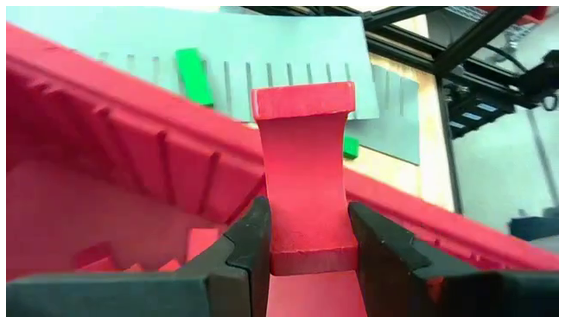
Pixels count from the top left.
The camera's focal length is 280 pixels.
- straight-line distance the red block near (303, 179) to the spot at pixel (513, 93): 749 millimetres
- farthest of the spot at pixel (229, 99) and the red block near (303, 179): the spot at pixel (229, 99)
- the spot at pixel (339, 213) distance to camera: 95 millimetres
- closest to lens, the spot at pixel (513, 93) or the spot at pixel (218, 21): the spot at pixel (218, 21)
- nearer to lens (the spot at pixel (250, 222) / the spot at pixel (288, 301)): the spot at pixel (250, 222)
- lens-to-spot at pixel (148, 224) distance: 314 millimetres
